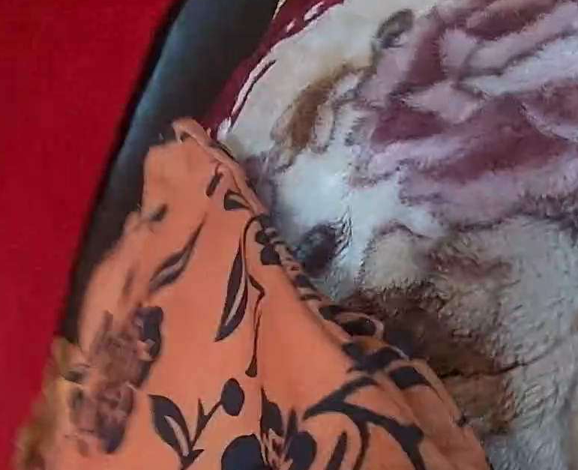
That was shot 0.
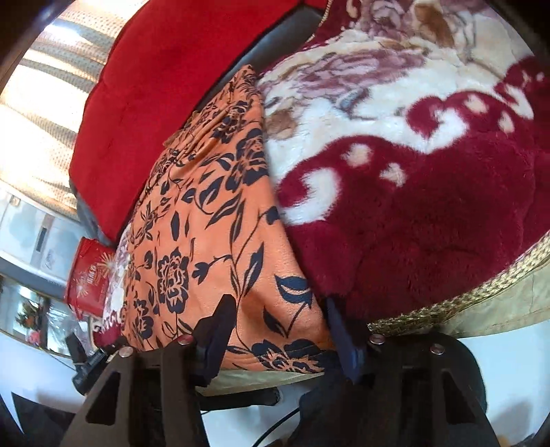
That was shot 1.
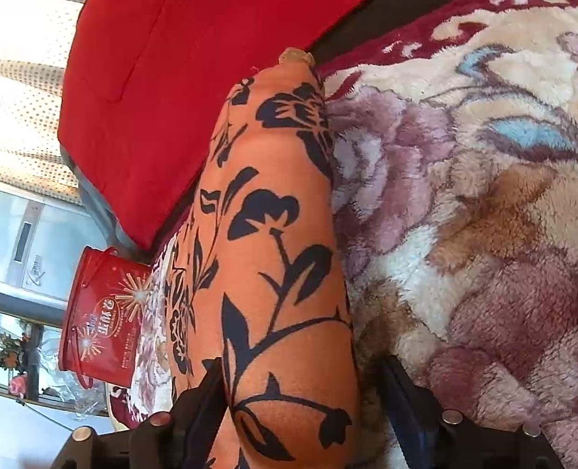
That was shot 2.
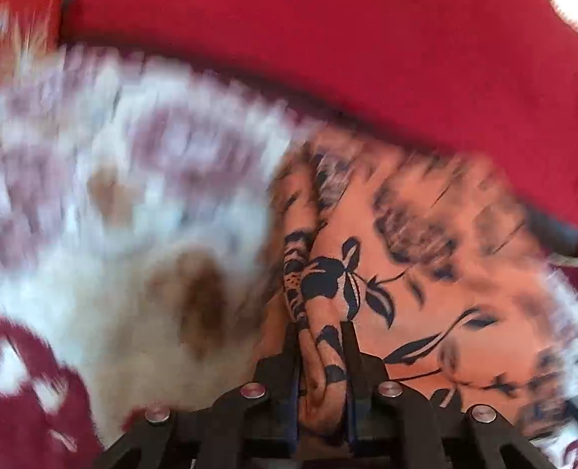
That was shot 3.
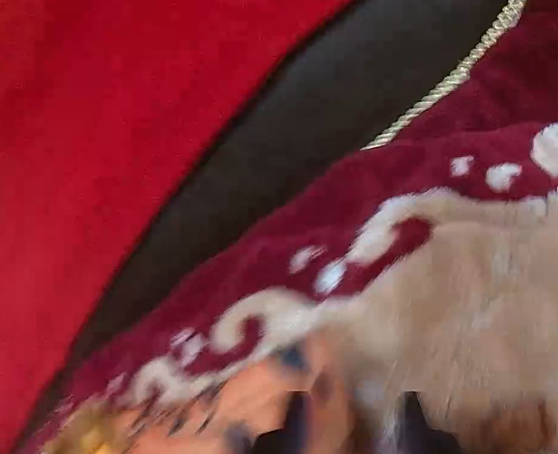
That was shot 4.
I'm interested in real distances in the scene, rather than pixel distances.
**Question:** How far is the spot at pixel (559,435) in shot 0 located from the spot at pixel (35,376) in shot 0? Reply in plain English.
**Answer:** It's about 57.7cm.

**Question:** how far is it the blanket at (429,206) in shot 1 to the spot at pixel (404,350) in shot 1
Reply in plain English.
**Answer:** That's roughly 7.1cm.

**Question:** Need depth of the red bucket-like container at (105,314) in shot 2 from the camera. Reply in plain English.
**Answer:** Approximately 56.1cm.

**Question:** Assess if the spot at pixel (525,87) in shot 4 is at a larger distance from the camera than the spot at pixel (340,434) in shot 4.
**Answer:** yes

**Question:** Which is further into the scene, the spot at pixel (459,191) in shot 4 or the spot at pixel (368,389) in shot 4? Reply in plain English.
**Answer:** The spot at pixel (459,191) in shot 4, it's more distant.

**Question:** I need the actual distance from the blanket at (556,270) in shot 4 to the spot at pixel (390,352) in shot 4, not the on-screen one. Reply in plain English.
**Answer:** 7.7cm

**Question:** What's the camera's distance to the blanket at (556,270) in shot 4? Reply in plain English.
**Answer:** The camera is 11.6cm from the blanket at (556,270) in shot 4.

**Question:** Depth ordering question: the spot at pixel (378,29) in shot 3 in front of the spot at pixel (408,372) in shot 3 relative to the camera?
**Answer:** no

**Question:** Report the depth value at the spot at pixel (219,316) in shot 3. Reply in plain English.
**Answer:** Around 18.4cm.

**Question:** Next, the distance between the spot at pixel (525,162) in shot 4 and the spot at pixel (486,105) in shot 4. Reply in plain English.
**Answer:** The distance is about 5.3cm.

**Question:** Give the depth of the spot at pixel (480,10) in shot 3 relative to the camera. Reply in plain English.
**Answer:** Roughly 30.2cm from the viewpoint.

